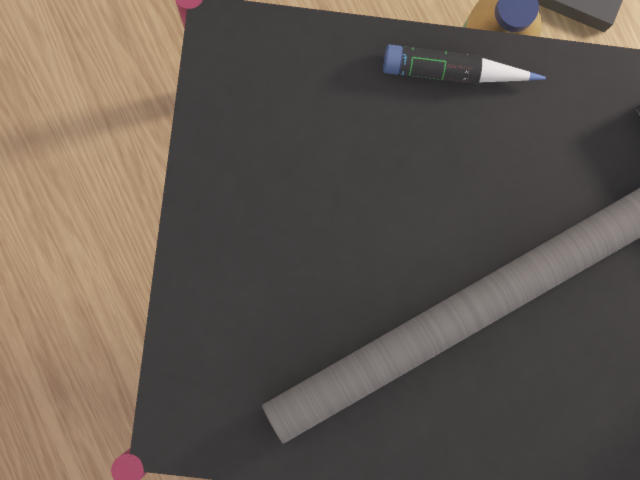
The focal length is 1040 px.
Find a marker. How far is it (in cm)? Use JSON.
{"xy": [450, 66], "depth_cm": 60.6}
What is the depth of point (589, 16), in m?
0.879
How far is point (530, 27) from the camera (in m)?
0.776
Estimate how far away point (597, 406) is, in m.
0.609
